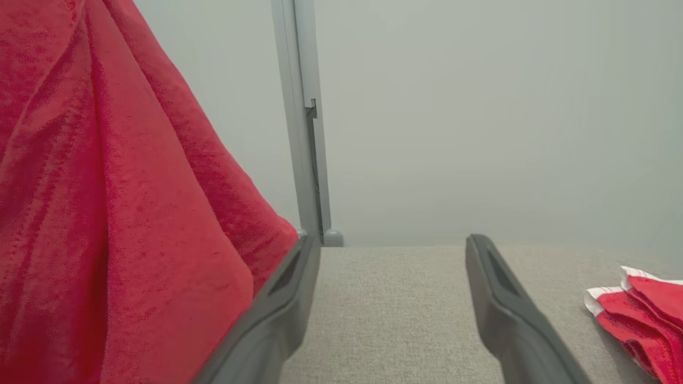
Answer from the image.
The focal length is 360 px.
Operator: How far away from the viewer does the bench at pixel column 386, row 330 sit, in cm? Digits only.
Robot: 26.9
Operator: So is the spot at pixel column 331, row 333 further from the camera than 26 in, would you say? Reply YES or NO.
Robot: NO
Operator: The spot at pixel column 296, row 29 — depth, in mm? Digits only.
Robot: 640
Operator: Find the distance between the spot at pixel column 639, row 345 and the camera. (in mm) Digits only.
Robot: 202
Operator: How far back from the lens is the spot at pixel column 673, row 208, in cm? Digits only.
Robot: 63.0
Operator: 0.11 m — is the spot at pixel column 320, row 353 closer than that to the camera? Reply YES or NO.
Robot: NO
